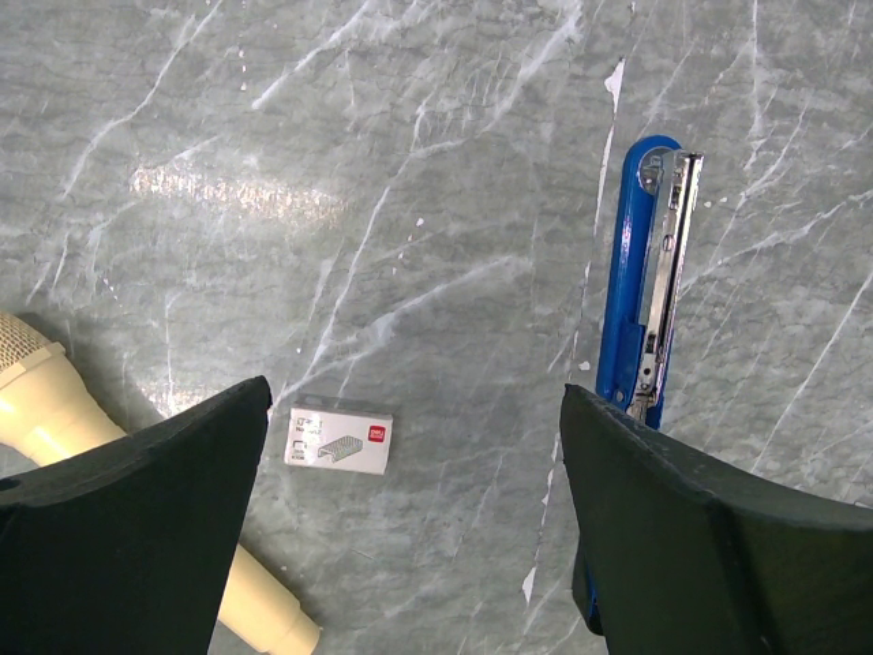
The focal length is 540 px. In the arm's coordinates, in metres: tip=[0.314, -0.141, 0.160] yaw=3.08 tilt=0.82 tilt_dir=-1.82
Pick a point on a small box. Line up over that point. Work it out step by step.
Small box: at (325, 440)
Where the gripper would land: (373, 340)
Gap right in the picture ≈ -0.027 m
Gap up in the picture ≈ -0.051 m
Picture right, in the arm's axes = (cos(yaw), sin(yaw)) = (cos(3.08), sin(3.08)) = (-0.998, 0.062)
Picture up, in the arm's axes = (-sin(yaw), cos(yaw)) = (-0.062, -0.998)
Move = gap right × picture right + gap up × picture up = -0.027 × (-0.998, 0.062) + (-0.051) × (-0.062, -0.998) = (0.030, 0.049) m
Target = tip + move = (0.314, -0.141) + (0.030, 0.049) = (0.344, -0.092) m
Distance to move = √(0.030² + 0.049²) = 0.057 m
Already lined up (within 0.02 m)? 0.057 ≥ 0.02, so no
